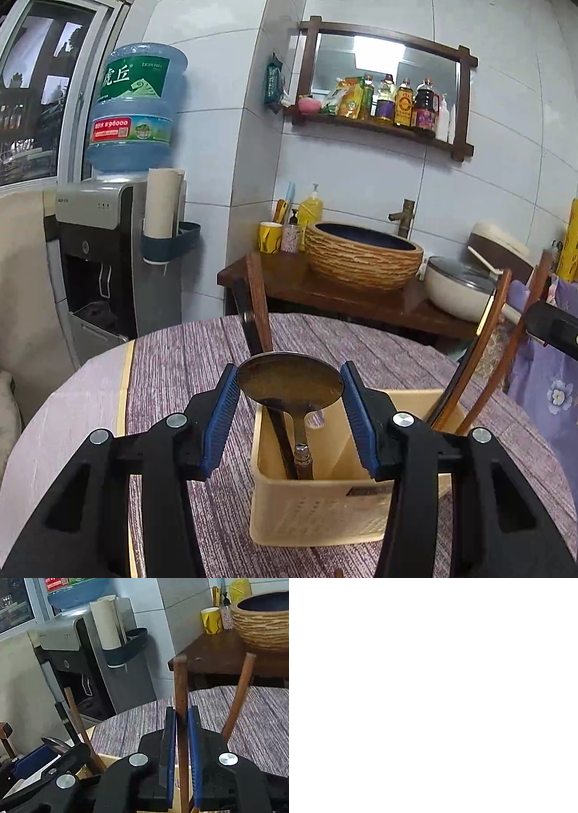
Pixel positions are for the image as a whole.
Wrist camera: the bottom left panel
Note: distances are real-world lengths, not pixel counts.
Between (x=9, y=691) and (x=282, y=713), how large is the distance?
96.3 cm

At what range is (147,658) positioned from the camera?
987mm

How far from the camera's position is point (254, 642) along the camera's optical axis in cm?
65.4

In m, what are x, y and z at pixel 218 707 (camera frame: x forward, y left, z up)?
(0.512, -0.165, -0.030)

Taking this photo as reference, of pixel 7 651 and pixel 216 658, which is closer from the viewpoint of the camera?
pixel 216 658

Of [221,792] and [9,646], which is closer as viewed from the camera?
[221,792]

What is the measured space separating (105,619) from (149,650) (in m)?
0.29

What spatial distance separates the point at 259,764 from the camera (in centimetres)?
34.3

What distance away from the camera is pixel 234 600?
90.2 cm

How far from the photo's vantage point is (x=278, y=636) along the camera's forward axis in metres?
0.57

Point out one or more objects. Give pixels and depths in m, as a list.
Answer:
- straight brown wooden chopstick (181, 685): 0.122 m

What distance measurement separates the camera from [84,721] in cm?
102.8

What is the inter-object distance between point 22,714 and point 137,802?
101.1cm

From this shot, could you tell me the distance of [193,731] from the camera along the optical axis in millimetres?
101

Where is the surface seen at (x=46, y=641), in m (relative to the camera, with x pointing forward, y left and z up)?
(0.877, 0.398, 0.200)

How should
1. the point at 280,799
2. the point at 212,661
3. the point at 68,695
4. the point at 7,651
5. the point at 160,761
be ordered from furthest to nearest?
the point at 7,651
the point at 212,661
the point at 68,695
the point at 160,761
the point at 280,799

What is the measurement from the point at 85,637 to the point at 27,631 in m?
0.36

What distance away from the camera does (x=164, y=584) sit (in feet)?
2.57
